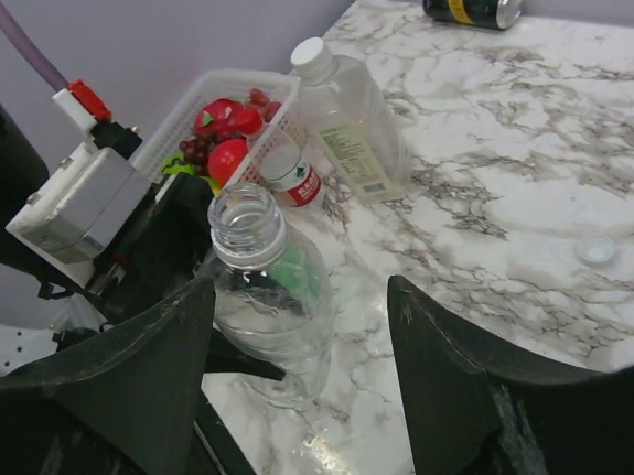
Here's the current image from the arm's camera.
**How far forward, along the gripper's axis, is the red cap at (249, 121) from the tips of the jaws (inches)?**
It's 13.8 in.

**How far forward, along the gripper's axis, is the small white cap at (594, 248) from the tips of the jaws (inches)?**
It's 6.9 in.

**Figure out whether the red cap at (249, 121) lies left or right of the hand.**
It's left for the red cap at (249, 121).

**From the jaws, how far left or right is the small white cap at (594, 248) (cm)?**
From here, 28.3 cm to the right.

